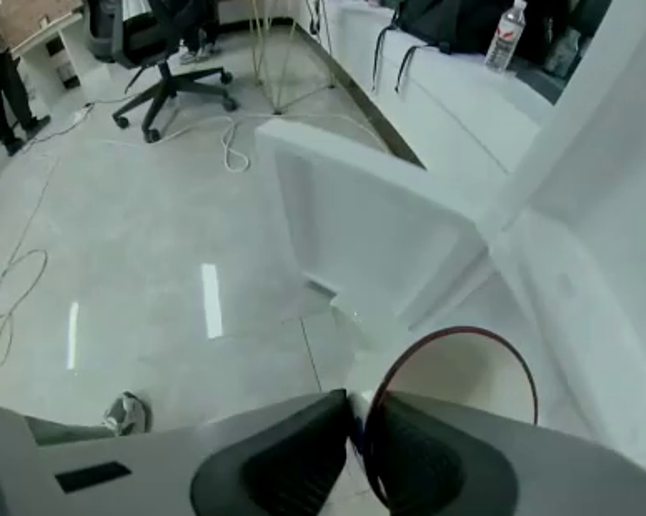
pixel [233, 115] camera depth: 1.107 metres
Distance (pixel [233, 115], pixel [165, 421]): 1.219 metres
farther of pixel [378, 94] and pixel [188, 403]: Pixel [378, 94]
